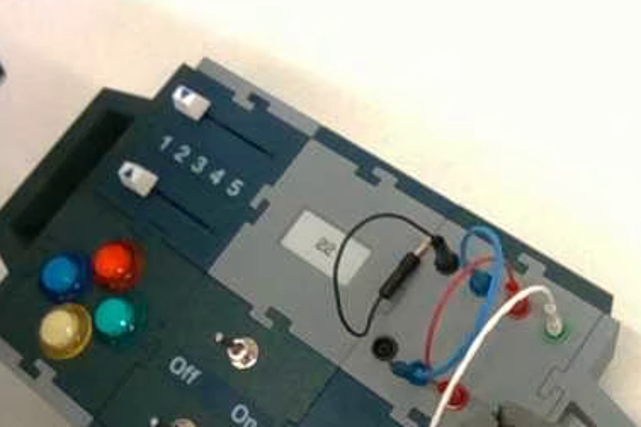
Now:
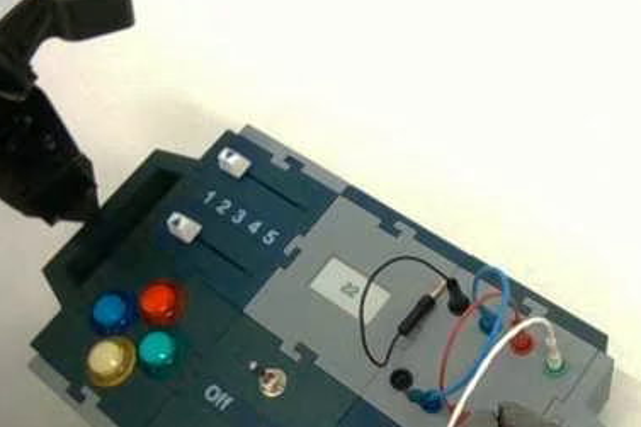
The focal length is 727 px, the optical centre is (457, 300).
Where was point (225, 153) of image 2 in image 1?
[180, 92]
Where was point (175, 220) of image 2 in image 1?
[128, 170]
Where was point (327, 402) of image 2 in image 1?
[304, 374]
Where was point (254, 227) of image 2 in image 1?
[216, 176]
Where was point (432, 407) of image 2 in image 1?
[420, 381]
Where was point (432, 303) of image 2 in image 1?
[417, 262]
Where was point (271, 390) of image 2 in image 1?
[242, 362]
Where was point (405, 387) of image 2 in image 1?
[389, 357]
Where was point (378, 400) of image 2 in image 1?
[359, 372]
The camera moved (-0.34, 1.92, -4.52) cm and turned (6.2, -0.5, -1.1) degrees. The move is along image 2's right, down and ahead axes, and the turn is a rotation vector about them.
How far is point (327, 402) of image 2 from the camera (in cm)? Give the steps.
Same point in image 1: (304, 374)
Lens distortion: small
Without the rotation = (304, 374) rotated by (-6.2, 0.5, 1.1) degrees = (306, 452)
Shift in y = 452 - 402 = 50 px
Pixels from centre = 452 - 300 = 152 px
Depth = (focal length × move down - pixels from centre × move ahead) / shift = (727 × 1.92 - 152 × (-4.52)) / 50 = (1395.84 - (-687.04)) / 50 = 2082.88 / 50 = 41.7 cm
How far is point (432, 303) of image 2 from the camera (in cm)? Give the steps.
Same point in image 1: (417, 262)
Lens distortion: small
Without the rotation = (417, 262) rotated by (-6.2, 0.5, 1.1) degrees = (423, 340)
Shift in y = 340 - 303 = 37 px
Pixels from centre = 340 - 300 = 40 px
Depth = (focal length × move down - pixels from centre × move ahead) / shift = (727 × 1.92 - 40 × (-4.52)) / 37 = (1395.84 - (-180.8)) / 37 = 1576.64 / 37 = 42.6 cm
